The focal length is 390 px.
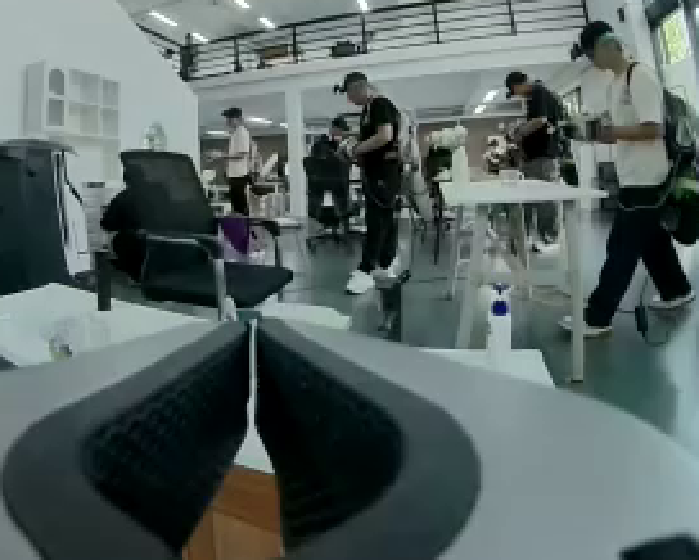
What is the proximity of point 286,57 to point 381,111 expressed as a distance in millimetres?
4604

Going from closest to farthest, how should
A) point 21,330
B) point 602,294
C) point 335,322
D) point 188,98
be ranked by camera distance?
point 21,330
point 335,322
point 602,294
point 188,98

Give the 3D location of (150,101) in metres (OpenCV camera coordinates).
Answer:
(-2.379, -2.038, 3.866)

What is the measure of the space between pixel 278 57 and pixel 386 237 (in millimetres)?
5013

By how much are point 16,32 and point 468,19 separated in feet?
20.019

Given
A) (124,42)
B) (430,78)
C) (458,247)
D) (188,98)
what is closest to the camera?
(458,247)

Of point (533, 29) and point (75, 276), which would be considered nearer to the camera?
point (75, 276)

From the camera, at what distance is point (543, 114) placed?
3.103m

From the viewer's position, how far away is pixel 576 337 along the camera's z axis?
5.036 ft

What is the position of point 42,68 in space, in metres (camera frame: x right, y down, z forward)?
(-2.549, -1.597, 2.221)

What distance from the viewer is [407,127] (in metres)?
2.609

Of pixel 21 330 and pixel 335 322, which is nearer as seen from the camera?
pixel 21 330

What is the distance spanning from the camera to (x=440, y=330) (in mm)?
2163

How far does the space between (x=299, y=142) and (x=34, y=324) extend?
5662mm

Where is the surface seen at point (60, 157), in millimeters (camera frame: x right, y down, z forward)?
(-1586, -573, 1688)

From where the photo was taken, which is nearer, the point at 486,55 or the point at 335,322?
the point at 335,322

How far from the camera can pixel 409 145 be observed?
266.3cm

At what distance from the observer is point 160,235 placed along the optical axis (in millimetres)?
1279

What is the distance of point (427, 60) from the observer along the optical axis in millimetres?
5272

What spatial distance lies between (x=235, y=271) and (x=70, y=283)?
1111 millimetres

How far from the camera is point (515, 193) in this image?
1480 mm

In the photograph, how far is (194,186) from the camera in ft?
5.464

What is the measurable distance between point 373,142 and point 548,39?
4473mm
